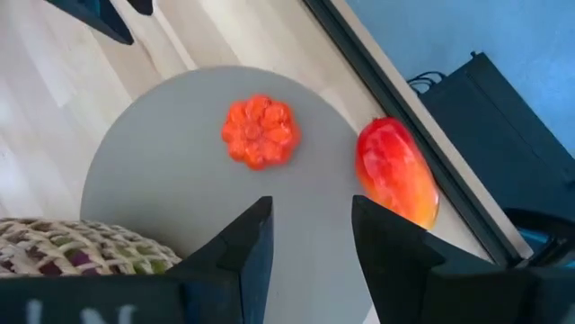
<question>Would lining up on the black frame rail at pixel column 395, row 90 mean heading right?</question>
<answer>yes</answer>
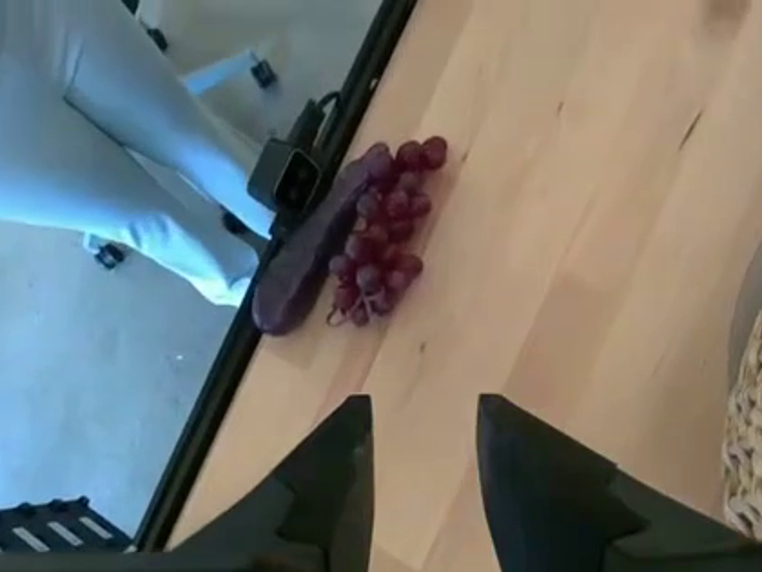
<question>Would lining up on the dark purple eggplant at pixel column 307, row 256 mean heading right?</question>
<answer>no</answer>
